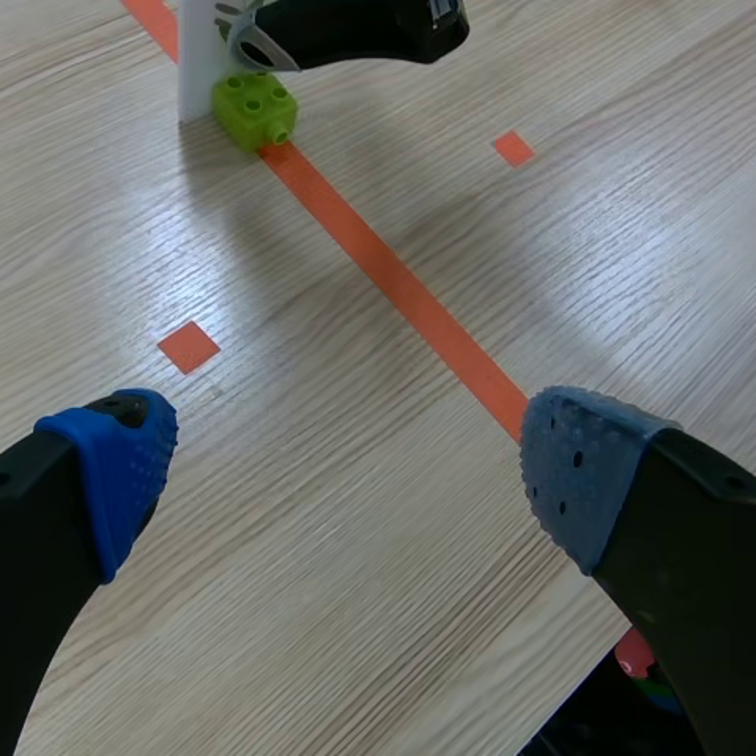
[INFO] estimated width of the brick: 3.6 cm
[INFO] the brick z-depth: 30.5 cm
